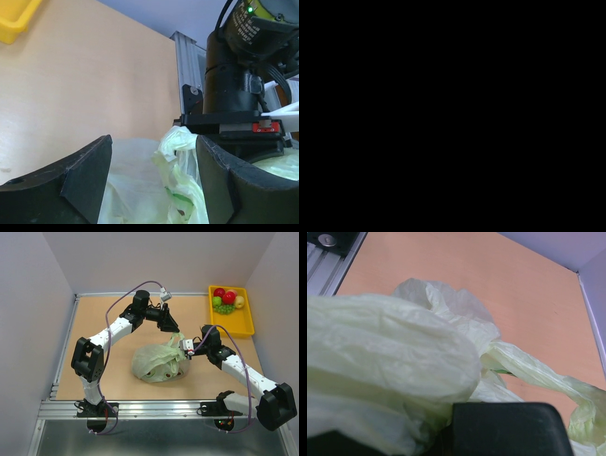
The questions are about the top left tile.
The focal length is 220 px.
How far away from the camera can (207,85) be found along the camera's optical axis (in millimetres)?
229

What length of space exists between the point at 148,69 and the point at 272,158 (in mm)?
431

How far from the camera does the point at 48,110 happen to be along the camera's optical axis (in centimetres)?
38.2

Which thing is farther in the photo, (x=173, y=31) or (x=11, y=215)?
(x=173, y=31)

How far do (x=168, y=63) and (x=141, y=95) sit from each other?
170 mm

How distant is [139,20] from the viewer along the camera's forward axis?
0.653m

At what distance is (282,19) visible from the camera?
0.153 m

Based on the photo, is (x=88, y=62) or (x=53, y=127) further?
(x=88, y=62)

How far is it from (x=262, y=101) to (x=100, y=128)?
29.8cm

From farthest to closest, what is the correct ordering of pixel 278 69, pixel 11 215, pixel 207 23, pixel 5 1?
pixel 207 23 > pixel 5 1 > pixel 278 69 > pixel 11 215

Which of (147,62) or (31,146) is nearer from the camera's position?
(31,146)

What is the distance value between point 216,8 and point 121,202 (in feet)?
2.004

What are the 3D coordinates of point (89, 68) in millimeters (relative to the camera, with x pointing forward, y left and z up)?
(467, 127, 92)

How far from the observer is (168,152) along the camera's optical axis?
0.528 ft

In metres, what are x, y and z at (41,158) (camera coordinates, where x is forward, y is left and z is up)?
(0.343, 0.167, -0.072)

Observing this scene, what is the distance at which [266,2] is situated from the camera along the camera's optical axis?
15.4cm

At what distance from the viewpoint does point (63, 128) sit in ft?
1.252

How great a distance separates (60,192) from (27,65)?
384mm

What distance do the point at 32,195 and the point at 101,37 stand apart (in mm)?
514

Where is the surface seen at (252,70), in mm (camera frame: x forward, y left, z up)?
(215, -105, 42)

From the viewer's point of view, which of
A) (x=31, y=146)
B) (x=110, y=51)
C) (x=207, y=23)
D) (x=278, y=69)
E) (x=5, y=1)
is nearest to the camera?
(x=278, y=69)

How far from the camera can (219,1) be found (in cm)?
61.5

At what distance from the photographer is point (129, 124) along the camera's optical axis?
1.512 feet
